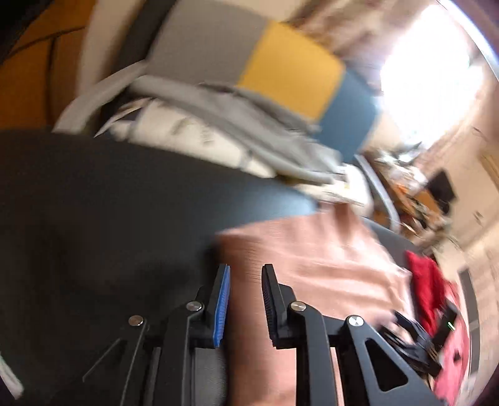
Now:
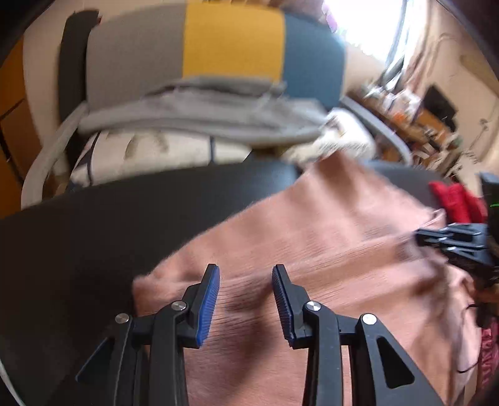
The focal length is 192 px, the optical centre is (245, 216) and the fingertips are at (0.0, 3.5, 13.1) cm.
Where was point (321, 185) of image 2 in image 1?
[326, 223]
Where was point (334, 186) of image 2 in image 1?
[335, 227]
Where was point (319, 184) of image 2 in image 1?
[325, 221]
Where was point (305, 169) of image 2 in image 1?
[318, 206]
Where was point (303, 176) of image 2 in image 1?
[315, 211]
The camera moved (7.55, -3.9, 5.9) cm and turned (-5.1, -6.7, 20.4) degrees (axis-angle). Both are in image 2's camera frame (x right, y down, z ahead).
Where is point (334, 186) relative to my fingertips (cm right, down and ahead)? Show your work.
In image 1: (335, 227)
Lens distortion: too large to triangulate
Estimated depth ≈ 23.1 cm
Right of the camera ≈ 11.7 cm
Down from the camera ≈ -3.9 cm
From the fingertips = (right, down, depth) − fingertips = (11.7, -3.9, 23.1) − (0.0, 3.5, 13.1) = (11.7, -7.4, 10.0) cm
If I closed now, would that point be between the fingertips? no
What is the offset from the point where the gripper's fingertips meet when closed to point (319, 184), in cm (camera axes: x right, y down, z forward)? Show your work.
In image 1: (325, 221)
Lens distortion: too large to triangulate
Estimated depth ≈ 22.7 cm
Right of the camera ≈ 9.4 cm
Down from the camera ≈ -4.0 cm
From the fingertips = (right, down, depth) − fingertips = (9.4, -4.0, 22.7) − (0.0, 3.5, 13.1) = (9.4, -7.5, 9.6) cm
If I closed now, would that point be between the fingertips? no
